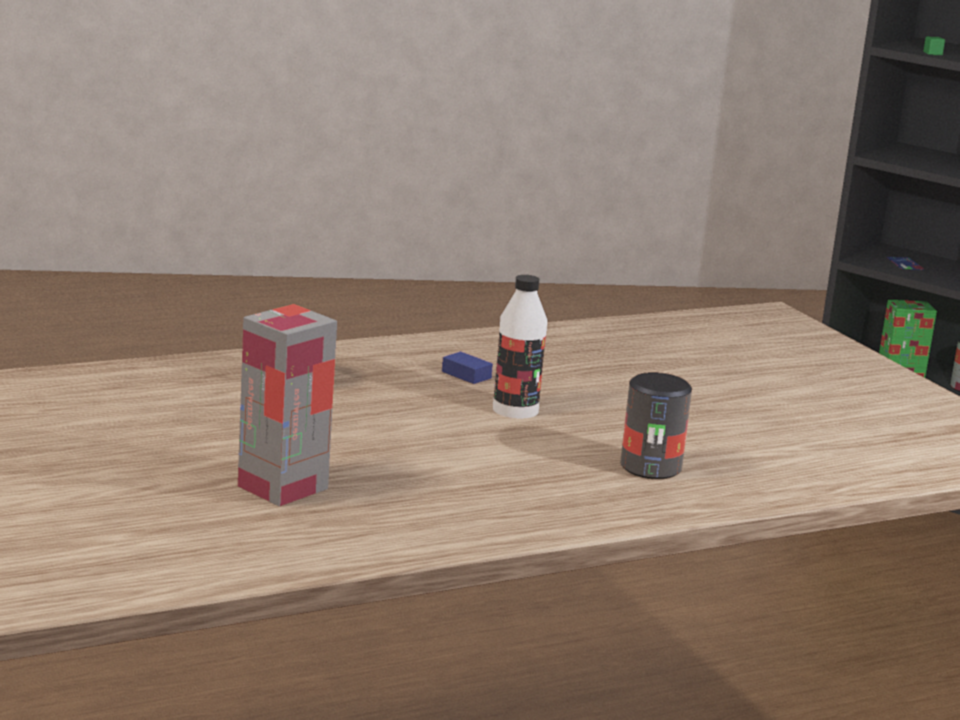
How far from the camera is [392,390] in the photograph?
2300mm

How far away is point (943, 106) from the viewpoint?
3930 millimetres

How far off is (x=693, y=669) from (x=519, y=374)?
112.1 cm

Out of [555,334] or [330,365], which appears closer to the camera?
[330,365]

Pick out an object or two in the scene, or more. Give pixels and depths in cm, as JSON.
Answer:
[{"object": "can", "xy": [655, 425], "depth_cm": 206.8}, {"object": "bottle", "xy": [520, 352], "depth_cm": 221.3}]

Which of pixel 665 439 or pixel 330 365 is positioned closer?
pixel 330 365

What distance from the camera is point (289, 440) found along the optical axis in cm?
192.4

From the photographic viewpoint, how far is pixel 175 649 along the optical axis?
3.079 m

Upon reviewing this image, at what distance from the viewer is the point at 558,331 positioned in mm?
2573

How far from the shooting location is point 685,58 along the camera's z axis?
5.072 metres

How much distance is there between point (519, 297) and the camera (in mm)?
2207

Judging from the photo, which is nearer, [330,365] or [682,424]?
[330,365]

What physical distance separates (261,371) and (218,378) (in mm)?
390

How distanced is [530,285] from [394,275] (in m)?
2.976

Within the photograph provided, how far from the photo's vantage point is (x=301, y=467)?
195.2cm

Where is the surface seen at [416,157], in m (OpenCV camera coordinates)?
(-0.179, -0.572, 5.043)

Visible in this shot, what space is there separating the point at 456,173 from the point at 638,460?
3.070m

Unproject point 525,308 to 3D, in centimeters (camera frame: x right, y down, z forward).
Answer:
(5.6, -6.4, 220.3)
